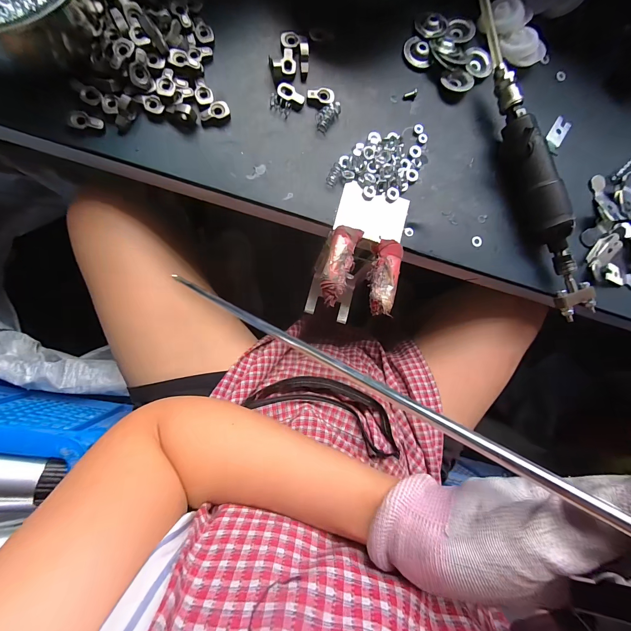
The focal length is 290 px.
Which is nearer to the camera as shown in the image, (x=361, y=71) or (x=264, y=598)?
(x=264, y=598)

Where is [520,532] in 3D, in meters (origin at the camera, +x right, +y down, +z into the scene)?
(0.088, 0.093, 0.125)

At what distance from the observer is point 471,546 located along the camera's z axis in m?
0.13

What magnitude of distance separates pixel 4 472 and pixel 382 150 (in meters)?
0.61

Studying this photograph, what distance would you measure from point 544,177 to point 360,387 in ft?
1.06

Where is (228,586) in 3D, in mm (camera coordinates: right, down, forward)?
(-45, 140, 152)

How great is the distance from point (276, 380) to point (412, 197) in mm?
274

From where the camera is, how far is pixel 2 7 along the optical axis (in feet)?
0.83

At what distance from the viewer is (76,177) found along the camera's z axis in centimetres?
49.6

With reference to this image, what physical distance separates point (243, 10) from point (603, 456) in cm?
115.0

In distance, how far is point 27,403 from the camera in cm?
46.5

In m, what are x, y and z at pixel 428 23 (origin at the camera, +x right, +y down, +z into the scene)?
(0.132, -0.342, 0.345)

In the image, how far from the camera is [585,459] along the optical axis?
2.601ft

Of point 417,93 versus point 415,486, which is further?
point 417,93

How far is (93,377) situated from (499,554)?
58.0cm

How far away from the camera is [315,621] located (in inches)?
5.62

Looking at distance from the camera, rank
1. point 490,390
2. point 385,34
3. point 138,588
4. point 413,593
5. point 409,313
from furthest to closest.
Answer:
point 409,313
point 490,390
point 385,34
point 413,593
point 138,588

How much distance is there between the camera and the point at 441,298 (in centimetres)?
72.5

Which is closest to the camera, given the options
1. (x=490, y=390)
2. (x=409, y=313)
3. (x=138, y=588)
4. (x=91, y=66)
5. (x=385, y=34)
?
(x=138, y=588)

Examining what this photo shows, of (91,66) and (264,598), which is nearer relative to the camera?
(264,598)

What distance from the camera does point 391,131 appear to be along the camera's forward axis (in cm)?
33.2

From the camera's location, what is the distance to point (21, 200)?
19.88 inches

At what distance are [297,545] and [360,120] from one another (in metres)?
0.40
